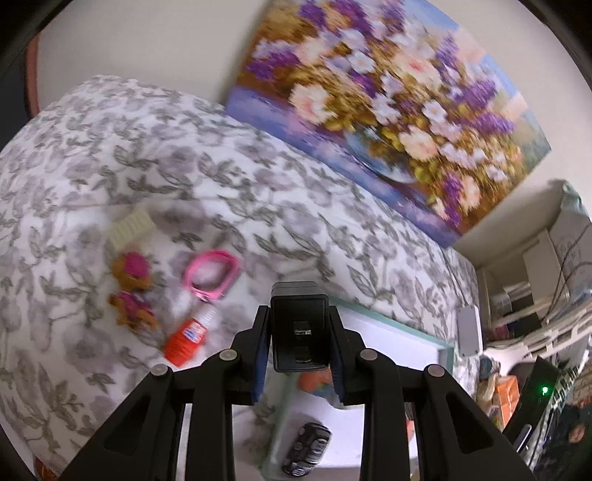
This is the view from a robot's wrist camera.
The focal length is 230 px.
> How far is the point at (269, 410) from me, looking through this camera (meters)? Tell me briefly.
0.203 m or so.
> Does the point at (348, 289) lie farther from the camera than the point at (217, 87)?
Nope.
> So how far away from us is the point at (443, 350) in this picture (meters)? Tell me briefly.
It's 0.326 m away.
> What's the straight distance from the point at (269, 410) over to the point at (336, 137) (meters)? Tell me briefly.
Looks like 0.428 m.
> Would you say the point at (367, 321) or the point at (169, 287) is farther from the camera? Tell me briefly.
The point at (367, 321) is the farther one.
